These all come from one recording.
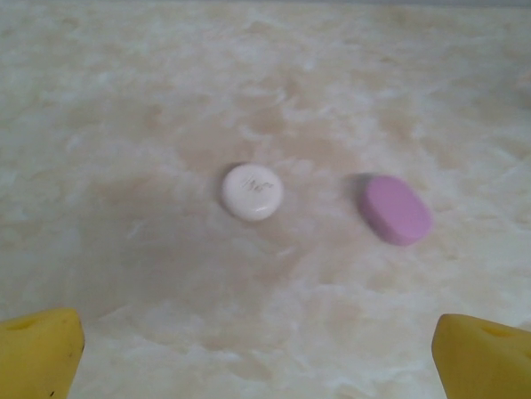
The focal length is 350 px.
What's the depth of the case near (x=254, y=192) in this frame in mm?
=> Approx. 276 mm.
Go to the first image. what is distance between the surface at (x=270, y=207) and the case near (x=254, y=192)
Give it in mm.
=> Approx. 17 mm.
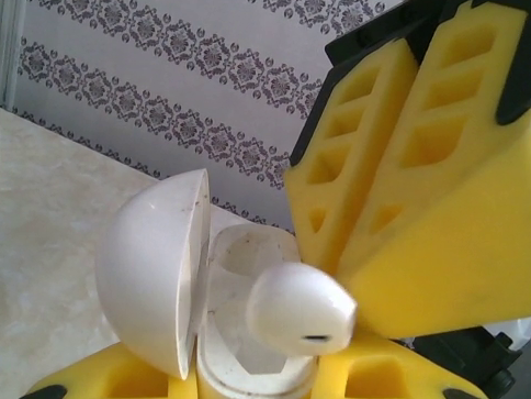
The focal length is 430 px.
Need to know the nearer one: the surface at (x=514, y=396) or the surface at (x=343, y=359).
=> The surface at (x=343, y=359).
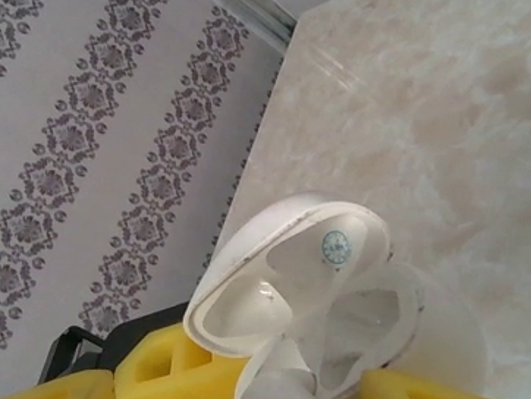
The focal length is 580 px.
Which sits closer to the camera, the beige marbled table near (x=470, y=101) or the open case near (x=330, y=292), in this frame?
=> The open case.
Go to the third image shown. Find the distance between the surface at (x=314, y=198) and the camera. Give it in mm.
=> Approx. 104 mm.
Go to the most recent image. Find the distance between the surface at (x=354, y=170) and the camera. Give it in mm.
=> Approx. 581 mm.
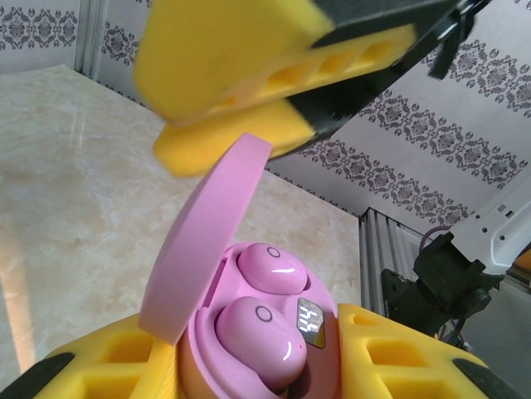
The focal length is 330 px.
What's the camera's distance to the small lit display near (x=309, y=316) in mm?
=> Approx. 85 mm.
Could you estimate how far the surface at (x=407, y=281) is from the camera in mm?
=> Approx. 552 mm.
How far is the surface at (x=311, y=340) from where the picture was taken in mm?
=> Approx. 78 mm.
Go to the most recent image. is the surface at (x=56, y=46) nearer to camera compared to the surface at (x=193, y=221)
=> No.
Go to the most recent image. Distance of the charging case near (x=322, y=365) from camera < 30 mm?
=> No.
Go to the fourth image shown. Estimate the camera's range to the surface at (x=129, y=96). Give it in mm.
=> Approx. 772 mm.
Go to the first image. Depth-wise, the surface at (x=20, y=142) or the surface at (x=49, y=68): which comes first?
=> The surface at (x=20, y=142).
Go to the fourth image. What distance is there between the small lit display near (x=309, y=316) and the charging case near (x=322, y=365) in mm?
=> Approx. 15 mm.
